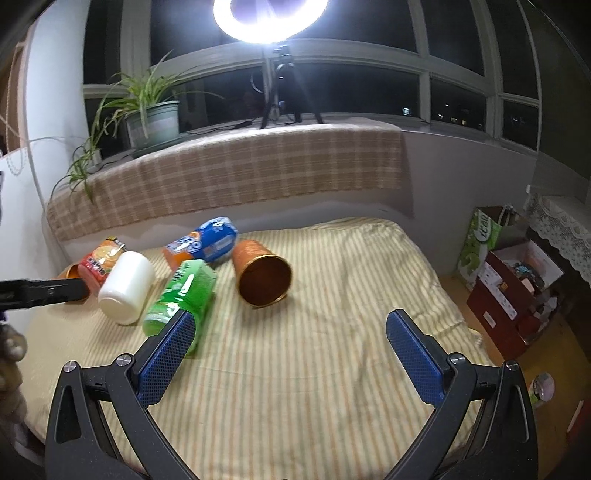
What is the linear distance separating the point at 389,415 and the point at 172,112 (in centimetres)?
66.5

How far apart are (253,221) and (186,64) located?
3.212 feet

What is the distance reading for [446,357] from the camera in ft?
0.205

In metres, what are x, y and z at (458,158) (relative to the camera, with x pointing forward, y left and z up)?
(0.401, -0.395, 0.205)

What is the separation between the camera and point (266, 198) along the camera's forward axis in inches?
16.49

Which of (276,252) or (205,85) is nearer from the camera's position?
(276,252)

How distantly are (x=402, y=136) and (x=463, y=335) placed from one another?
366 mm

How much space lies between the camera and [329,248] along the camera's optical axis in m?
0.357

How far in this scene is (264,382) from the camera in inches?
7.61

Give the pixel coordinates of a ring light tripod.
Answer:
[284,60]

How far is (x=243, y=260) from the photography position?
0.267 metres

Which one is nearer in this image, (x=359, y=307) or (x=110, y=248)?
(x=359, y=307)

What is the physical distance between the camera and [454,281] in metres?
0.584

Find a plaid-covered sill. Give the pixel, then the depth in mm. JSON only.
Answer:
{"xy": [229, 177], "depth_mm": 389}

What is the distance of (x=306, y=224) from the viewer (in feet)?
1.503

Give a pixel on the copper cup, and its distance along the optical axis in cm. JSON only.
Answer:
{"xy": [262, 273], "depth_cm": 30.0}

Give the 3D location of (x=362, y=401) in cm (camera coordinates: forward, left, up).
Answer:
(16.3, -6.4, -14.1)

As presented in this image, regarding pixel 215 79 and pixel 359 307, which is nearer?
pixel 359 307

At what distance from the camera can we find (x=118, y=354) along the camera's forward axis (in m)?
0.210

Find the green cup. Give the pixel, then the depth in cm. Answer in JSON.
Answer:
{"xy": [181, 295], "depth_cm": 22.6}

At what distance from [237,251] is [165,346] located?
233 millimetres

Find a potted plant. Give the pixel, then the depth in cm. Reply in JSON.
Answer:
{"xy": [151, 118], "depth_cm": 38.8}
